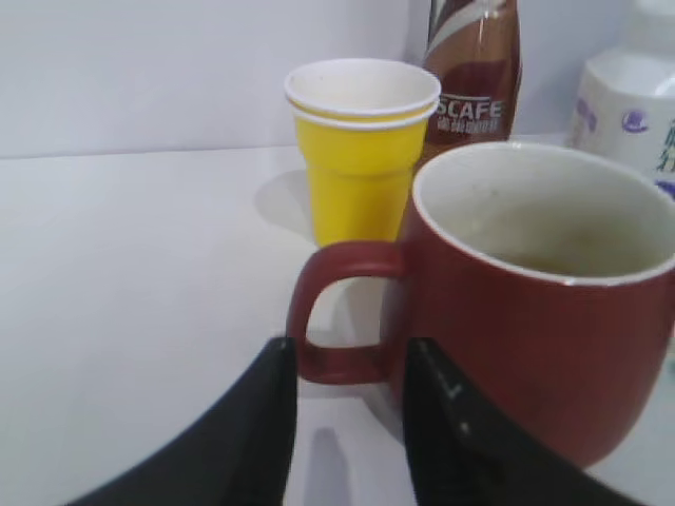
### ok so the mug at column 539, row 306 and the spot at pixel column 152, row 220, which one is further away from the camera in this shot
the spot at pixel column 152, row 220

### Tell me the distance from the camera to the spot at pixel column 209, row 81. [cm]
34.6 cm

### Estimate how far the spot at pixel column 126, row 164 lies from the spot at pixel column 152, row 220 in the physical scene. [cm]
7.7 cm

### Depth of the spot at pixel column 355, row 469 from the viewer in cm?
17.2 cm

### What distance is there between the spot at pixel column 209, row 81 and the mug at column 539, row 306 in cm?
28.4 cm

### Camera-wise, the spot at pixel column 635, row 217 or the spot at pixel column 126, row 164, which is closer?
the spot at pixel column 635, row 217

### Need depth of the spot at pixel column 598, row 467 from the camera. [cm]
17.3 cm

